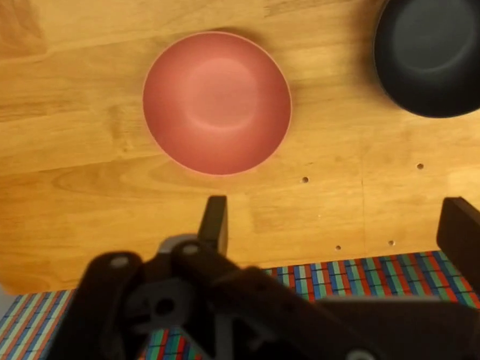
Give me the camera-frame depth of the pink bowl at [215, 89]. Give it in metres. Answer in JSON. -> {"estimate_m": 0.505}
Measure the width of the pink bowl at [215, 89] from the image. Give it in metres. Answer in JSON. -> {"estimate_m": 0.181}
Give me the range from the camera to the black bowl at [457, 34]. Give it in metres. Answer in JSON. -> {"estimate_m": 0.470}
